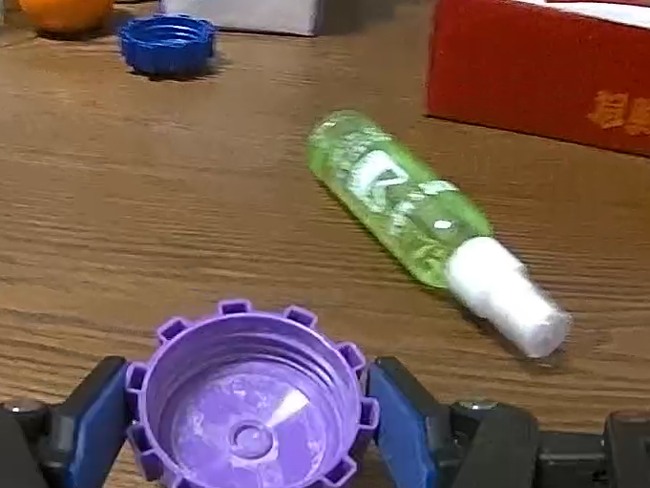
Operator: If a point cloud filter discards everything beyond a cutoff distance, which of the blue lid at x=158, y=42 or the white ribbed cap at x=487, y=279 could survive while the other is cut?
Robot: The white ribbed cap
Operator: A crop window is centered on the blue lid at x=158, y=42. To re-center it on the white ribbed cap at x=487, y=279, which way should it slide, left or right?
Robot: Right
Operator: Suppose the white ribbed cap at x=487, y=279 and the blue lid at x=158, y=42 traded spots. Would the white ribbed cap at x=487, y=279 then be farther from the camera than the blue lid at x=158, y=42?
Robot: Yes
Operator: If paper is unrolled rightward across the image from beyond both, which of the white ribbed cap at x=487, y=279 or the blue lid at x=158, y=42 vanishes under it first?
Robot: The blue lid
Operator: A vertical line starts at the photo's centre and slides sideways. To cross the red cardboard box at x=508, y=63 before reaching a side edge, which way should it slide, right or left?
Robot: Right
